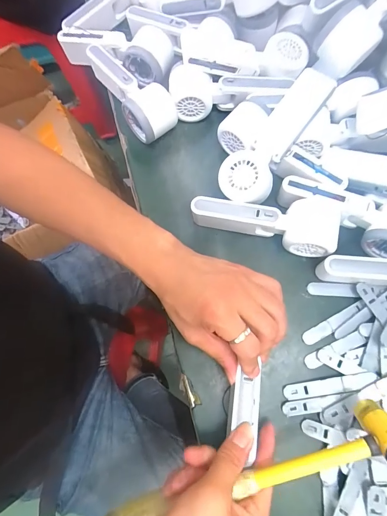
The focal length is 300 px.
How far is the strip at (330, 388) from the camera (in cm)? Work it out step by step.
Opposite edges: (282, 392), (378, 378)
Actual span ≈ 10.2 cm
Span in the image = √((378 − 282)² + (392 − 378)²) = 97 px
Distance = focal length × actual span / span in the image = 300 × 10.2 / 97 = 31.5 cm
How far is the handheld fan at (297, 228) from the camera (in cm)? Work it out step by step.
Opposite edges: (193, 220), (340, 223)
Actual span ≈ 17.2 cm
Span in the image = √((340 − 193)² + (223 − 220)²) = 147 px
Distance = focal length × actual span / span in the image = 300 × 17.2 / 147 = 35.1 cm
